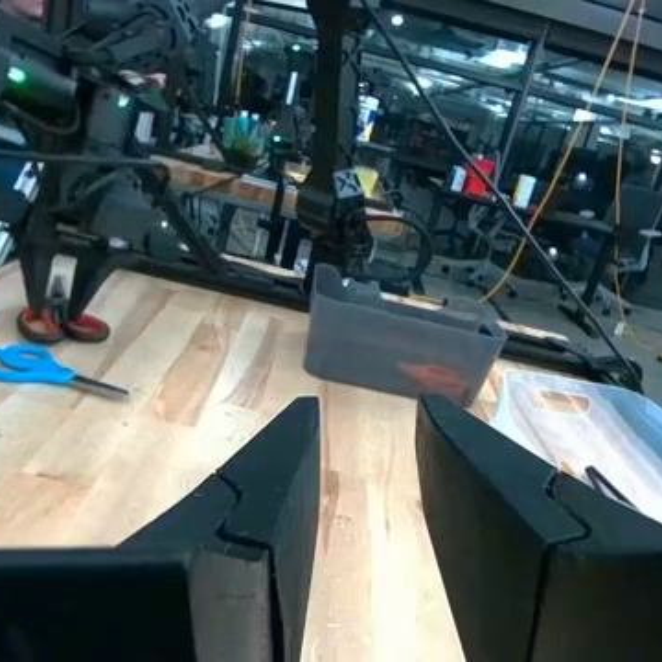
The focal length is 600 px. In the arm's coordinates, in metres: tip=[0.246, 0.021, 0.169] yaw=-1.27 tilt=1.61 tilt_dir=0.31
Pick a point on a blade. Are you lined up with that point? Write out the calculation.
Blade: at (83, 383)
Spot straight below the gripper: below the picture
Error right in the picture ≈ -0.169 m
Error up in the picture ≈ 0.336 m
Picture right, in the arm's axes = (cos(yaw), sin(yaw)) = (cos(-1.27), sin(-1.27)) = (0.296, -0.955)
Picture up, in the arm's axes = (-sin(yaw), cos(yaw)) = (0.955, 0.296)
Move = error right × picture right + error up × picture up = -0.169 × (0.296, -0.955) + 0.336 × (0.955, 0.296) = (0.271, 0.261) m
New position = tip + move = (0.246, 0.021) + (0.271, 0.261) = (0.517, 0.282) m
Length of the move = √(0.271² + 0.261²) = 0.376 m
Lined up (within 0.02 m)? 0.376 ≥ 0.02, so no
